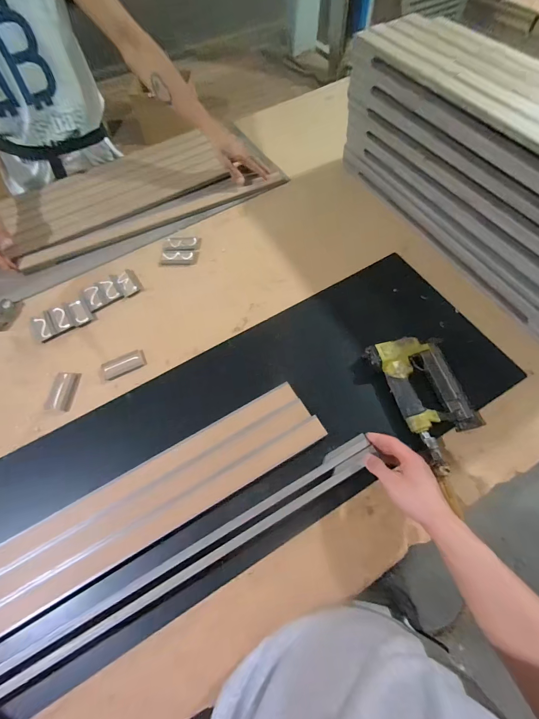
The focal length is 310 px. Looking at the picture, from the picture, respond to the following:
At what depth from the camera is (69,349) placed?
2.178 ft

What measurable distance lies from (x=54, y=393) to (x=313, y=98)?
1.139 m

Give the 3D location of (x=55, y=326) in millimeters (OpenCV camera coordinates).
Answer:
(-472, -73, 684)

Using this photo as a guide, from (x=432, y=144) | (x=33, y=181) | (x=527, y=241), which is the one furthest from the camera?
(x=33, y=181)

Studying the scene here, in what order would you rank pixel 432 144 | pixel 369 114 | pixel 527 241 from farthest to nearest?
pixel 369 114 → pixel 432 144 → pixel 527 241

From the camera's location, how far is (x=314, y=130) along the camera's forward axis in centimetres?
105.3

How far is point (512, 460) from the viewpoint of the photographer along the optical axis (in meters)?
0.509

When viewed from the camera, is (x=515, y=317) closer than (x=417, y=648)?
No

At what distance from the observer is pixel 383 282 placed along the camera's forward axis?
0.672m

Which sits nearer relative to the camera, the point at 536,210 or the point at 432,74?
the point at 536,210

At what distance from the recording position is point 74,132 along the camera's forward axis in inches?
32.29

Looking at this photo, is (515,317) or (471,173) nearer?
(471,173)

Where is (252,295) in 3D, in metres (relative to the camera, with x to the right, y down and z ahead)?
(-0.039, -0.145, 0.710)

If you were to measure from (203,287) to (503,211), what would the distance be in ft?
1.976

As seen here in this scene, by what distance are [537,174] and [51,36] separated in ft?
3.411

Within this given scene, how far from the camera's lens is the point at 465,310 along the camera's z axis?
27.74 inches

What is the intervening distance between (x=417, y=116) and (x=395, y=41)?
6.29 inches

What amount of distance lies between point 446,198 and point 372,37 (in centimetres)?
36.7

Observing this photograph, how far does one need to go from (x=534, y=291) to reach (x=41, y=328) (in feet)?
3.260

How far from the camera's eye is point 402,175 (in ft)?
2.302

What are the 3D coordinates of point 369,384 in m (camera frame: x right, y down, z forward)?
(0.190, 0.048, 0.593)

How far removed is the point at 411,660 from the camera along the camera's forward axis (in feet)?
1.055

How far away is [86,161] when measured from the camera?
0.869 metres
